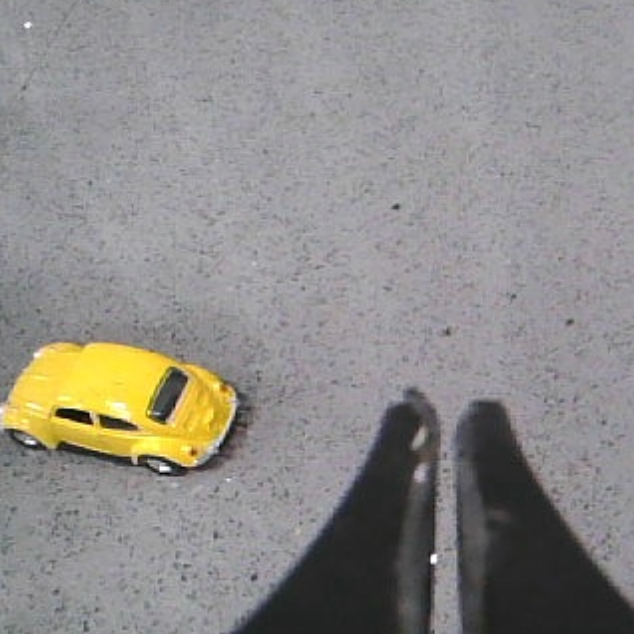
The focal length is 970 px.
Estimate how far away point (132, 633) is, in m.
0.394
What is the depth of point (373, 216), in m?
0.539
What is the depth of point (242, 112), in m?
0.613
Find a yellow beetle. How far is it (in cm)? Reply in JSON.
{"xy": [148, 407], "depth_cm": 42.5}
